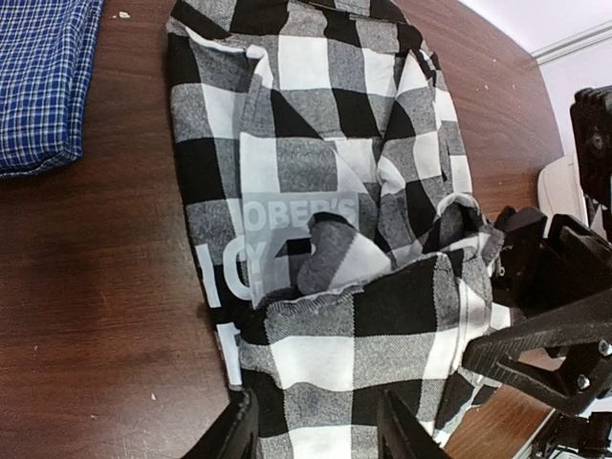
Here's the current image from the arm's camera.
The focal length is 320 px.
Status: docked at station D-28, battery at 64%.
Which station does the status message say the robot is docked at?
D-28

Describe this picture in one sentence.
A rumpled, partly folded checked fabric lies on a brown wooden surface, with black gripper parts at the right and bottom and another checked cloth in the top left corner.

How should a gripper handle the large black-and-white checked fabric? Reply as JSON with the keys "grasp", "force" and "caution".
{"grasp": "pinch an edge or a raised fold", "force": "gentle but firm enough not to slip", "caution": "lift slowly and avoid snagging the fabric"}

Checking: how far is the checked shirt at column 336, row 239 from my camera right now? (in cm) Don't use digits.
Sixteen centimetres.

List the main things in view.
black-and-white checked fabric, blue checked cloth, black gripper parts, wooden surface

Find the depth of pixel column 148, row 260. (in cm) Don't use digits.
Sixteen centimetres.

